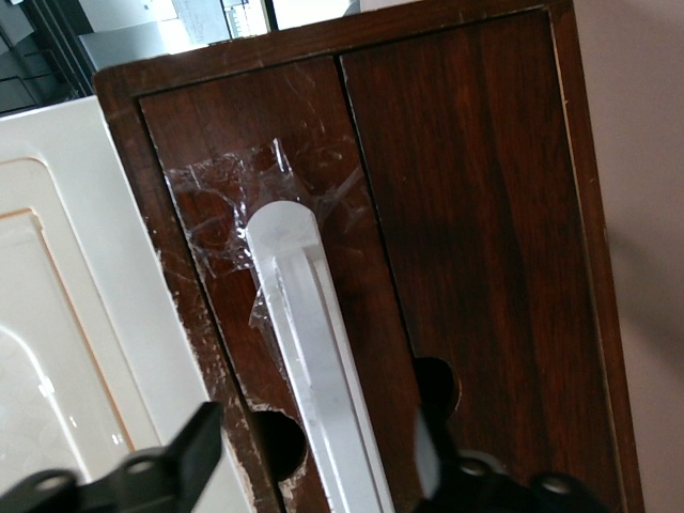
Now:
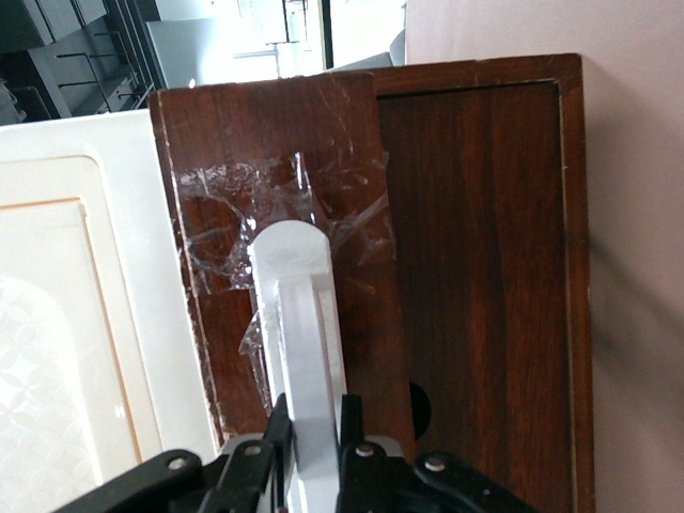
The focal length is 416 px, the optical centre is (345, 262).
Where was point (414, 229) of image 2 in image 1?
[415, 191]
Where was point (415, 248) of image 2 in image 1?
[419, 212]
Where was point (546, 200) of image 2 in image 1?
[550, 140]
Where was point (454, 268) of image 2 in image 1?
[464, 228]
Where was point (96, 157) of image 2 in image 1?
[42, 158]
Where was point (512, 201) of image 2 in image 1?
[515, 146]
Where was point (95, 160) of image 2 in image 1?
[42, 162]
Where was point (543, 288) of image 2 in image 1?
[558, 235]
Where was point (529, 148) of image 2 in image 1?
[526, 85]
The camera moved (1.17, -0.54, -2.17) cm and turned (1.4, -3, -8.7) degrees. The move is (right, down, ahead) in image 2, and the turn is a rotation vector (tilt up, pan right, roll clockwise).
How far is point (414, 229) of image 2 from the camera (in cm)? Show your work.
Same point in image 1: (415, 191)
Lens distortion: small
With the camera's turn undone = (415, 191) rotated by (-1.4, 3, 8.7) degrees = (447, 214)
Parallax in x = 447 - 414 = 33 px
Pixels from centre = 447 - 345 = 102 px
Depth = (focal length * move right - pixels from centre * move ahead) / parallax = (416 * 1.17 - 102 * (-2.17)) / 33 = (486.72 - (-221.34)) / 33 = 708.06 / 33 = 21.5 cm
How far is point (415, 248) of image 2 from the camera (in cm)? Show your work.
Same point in image 1: (419, 212)
Lens distortion: small
With the camera's turn undone = (419, 212) rotated by (-1.4, 3, 8.7) degrees = (447, 235)
Parallax in x = 447 - 415 = 32 px
Pixels from centre = 447 - 345 = 102 px
Depth = (focal length * move right - pixels from centre * move ahead) / parallax = (416 * 1.17 - 102 * (-2.17)) / 32 = (486.72 - (-221.34)) / 32 = 708.06 / 32 = 22.1 cm
